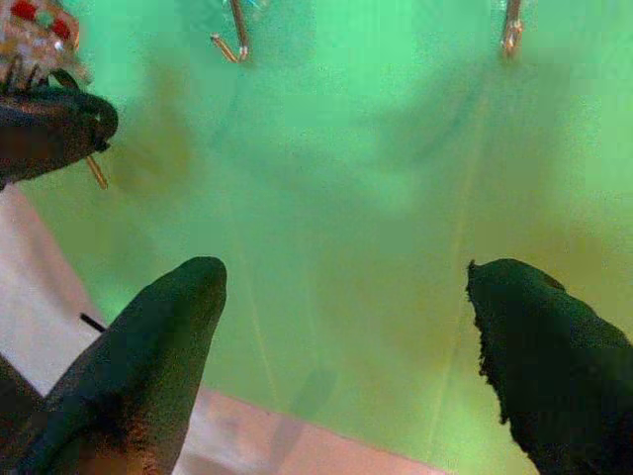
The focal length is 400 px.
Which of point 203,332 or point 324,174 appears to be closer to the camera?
point 203,332

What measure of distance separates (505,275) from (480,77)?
6.3cm

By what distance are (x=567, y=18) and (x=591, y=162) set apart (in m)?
0.043

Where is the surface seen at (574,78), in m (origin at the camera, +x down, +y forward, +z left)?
(-0.043, 0.110, -0.071)

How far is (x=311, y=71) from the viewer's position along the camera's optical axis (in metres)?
0.138

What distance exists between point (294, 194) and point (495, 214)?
7.9cm

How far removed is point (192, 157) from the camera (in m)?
0.180

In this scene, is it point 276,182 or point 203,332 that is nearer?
point 203,332

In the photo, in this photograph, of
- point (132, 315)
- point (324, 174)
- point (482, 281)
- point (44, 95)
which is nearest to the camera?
point (132, 315)

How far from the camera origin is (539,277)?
89 millimetres

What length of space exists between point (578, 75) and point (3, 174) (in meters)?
0.169

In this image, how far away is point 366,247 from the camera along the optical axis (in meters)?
0.173

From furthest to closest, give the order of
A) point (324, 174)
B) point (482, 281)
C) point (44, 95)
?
point (324, 174), point (44, 95), point (482, 281)

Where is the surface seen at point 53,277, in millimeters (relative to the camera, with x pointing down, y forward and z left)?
(38, 344, 227)

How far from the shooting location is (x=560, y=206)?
5.18 inches

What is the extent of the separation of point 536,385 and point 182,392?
0.212 ft

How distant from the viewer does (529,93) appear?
116mm

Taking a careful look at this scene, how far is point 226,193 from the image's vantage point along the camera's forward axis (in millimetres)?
187

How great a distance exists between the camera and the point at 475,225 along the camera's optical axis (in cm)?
14.8

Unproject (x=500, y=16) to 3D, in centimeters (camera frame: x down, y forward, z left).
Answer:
(-5.8, 10.7, -4.9)

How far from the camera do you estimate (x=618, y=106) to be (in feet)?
0.362

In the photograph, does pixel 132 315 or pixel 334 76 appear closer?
pixel 132 315

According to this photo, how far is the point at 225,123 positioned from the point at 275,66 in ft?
0.113
